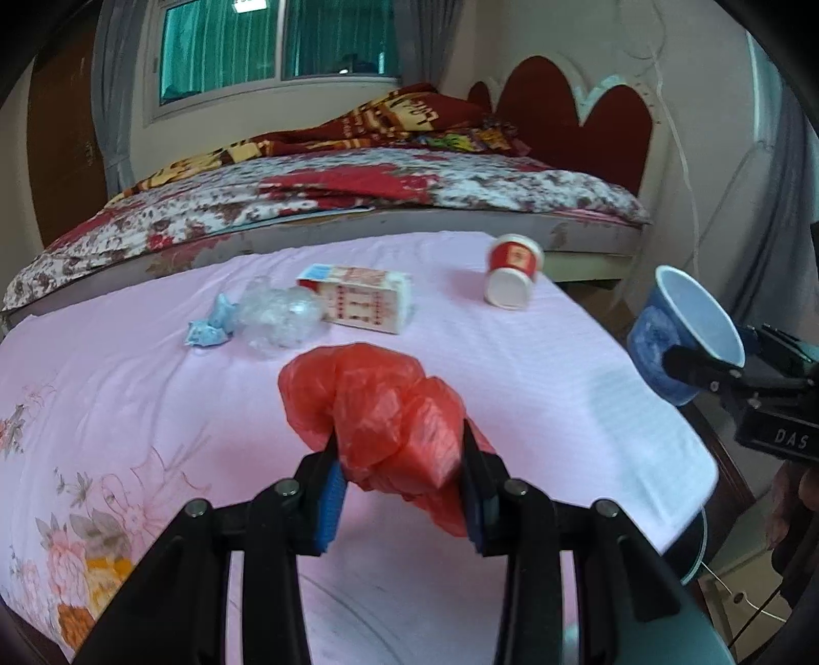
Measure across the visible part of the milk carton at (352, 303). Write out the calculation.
Real size: about 6.0 cm
Edges: (350, 326), (357, 267)
Size in pixels = sqrt((357 - 350)^2 + (326 - 267)^2) = 59 px
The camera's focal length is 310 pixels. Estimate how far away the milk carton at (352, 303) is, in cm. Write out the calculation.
Depth = focal length * real size / size in pixels = 310 * 6.0 / 59 = 31.5 cm
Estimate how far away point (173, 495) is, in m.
0.165
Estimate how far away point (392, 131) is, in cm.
114.8
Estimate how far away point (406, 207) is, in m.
0.539
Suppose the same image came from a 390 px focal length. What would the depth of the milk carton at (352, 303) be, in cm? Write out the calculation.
Depth = focal length * real size / size in pixels = 390 * 6.0 / 59 = 39.7 cm
